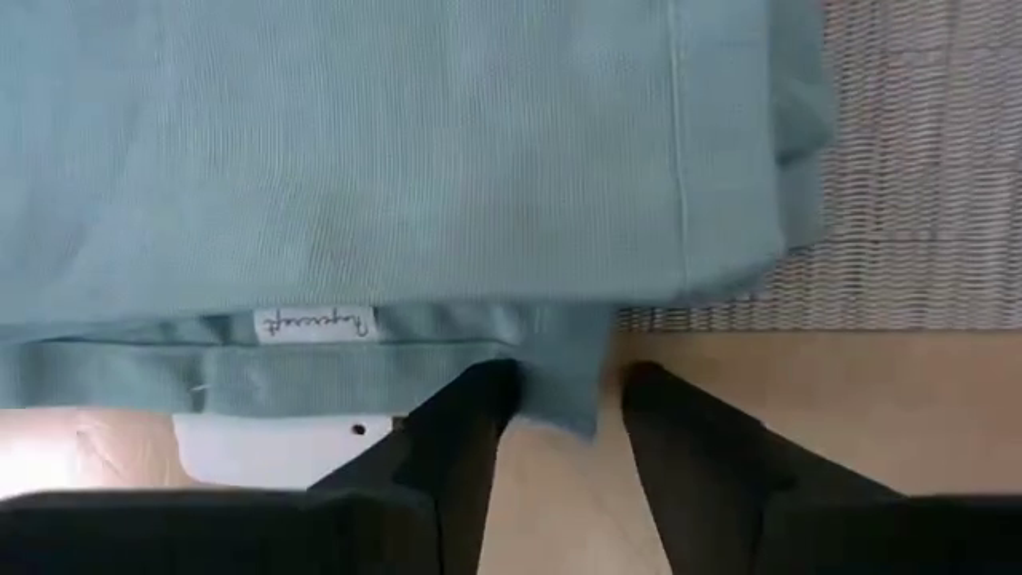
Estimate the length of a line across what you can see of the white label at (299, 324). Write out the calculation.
True size ~ 2.5 cm
Edges: (254, 326), (375, 323)
Apparent size = sqrt((375 - 254)**2 + (326 - 323)**2) = 121 px
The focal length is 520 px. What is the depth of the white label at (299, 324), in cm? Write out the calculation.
Depth = focal length * true size / apparent size = 520 * 2.5 / 121 = 10.7 cm
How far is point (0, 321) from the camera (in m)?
0.10
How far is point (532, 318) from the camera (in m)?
0.10
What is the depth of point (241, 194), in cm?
9.4
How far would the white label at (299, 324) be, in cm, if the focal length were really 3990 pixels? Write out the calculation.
Depth = focal length * true size / apparent size = 3990 * 2.5 / 121 = 82.4 cm
